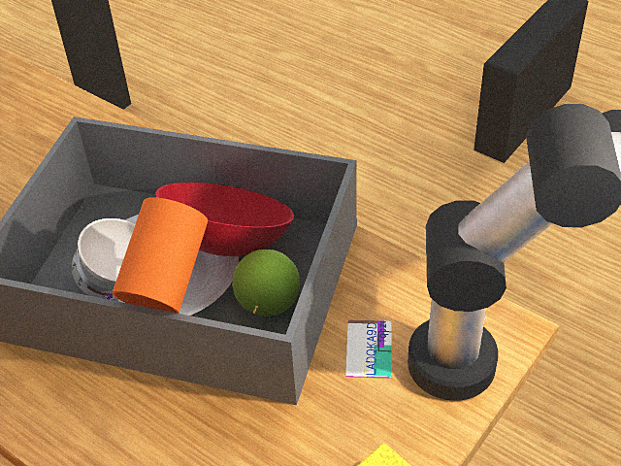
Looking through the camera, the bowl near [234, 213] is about 1.26m away.
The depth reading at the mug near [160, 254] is 1.00m.
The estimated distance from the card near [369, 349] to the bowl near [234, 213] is 0.28m.
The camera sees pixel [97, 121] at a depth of 1.26m.
